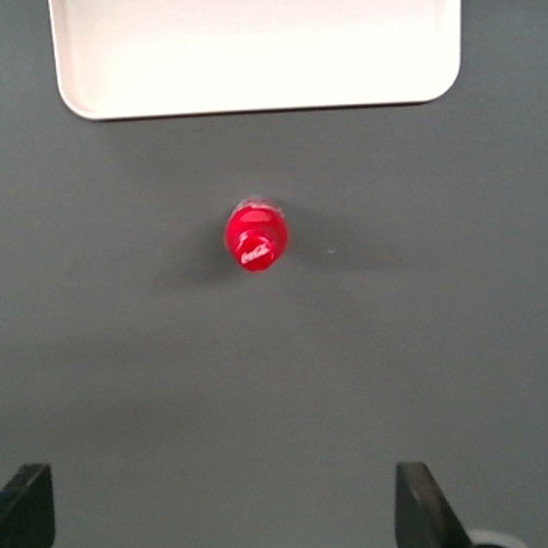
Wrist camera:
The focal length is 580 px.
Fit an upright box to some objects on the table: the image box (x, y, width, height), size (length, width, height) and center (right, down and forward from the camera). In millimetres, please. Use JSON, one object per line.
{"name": "red Coca-Cola bottle", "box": [225, 198, 63, 74], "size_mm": [47, 44, 183], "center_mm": [-16, -42, 493]}

